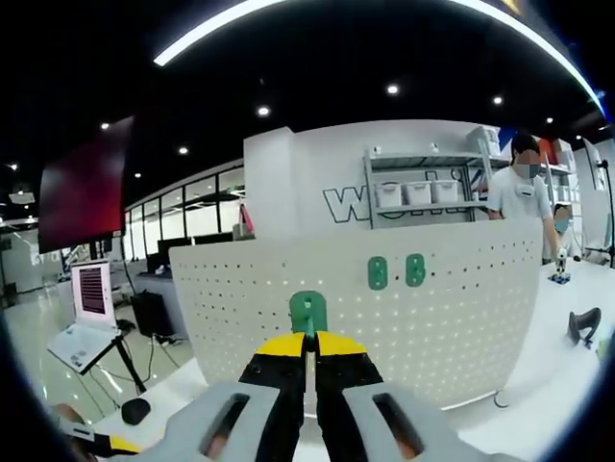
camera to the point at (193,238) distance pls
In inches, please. Roughly 148.2 inches
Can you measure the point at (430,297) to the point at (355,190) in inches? Roughly 97.8 inches
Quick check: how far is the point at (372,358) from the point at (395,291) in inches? Roughly 4.6 inches
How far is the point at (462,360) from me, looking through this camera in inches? Roughly 8.7 inches
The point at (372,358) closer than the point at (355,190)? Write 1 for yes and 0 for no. 1
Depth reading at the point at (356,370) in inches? Roughly 2.6 inches
